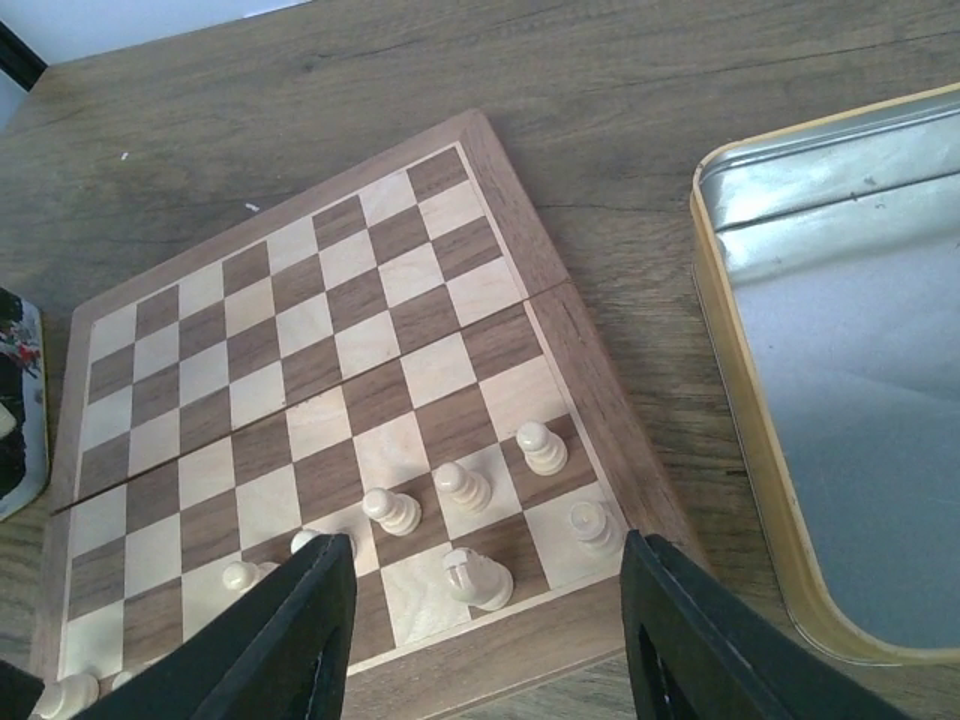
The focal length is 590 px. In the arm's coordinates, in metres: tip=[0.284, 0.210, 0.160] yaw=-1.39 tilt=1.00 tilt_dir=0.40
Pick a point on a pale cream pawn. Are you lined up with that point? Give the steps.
Pale cream pawn: at (545, 450)
Spot straight below the gripper: (602, 637)
Offset right in the picture ≈ -0.011 m
Offset up in the picture ≈ 0.060 m
Picture right, in the arm's axes = (cos(yaw), sin(yaw)) = (cos(-1.39), sin(-1.39)) = (0.180, -0.984)
Picture up, in the arm's axes = (-sin(yaw), cos(yaw)) = (0.984, 0.180)
Move = offset right × picture right + offset up × picture up = -0.011 × (0.180, -0.984) + 0.060 × (0.984, 0.180) = (0.057, 0.022) m
New position = tip + move = (0.284, 0.210) + (0.057, 0.022) = (0.341, 0.232) m
Distance to move = √(0.057² + 0.022²) = 0.061 m
Lined up (within 0.02 m)? 0.061 ≥ 0.02, so no
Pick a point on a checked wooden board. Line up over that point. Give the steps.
Checked wooden board: at (368, 336)
Spot straight below the gripper: (602, 637)
Offset right in the picture ≈ -0.097 m
Offset up in the picture ≈ 0.135 m
Picture right, in the arm's axes = (cos(yaw), sin(yaw)) = (cos(-1.39), sin(-1.39)) = (0.180, -0.984)
Picture up, in the arm's axes = (-sin(yaw), cos(yaw)) = (0.984, 0.180)
Move = offset right × picture right + offset up × picture up = -0.097 × (0.180, -0.984) + 0.135 × (0.984, 0.180) = (0.115, 0.120) m
New position = tip + move = (0.284, 0.210) + (0.115, 0.120) = (0.399, 0.330) m
Distance to move = √(0.115² + 0.120²) = 0.166 m
Lined up already (within 0.02 m)? 0.166 ≥ 0.02, so no
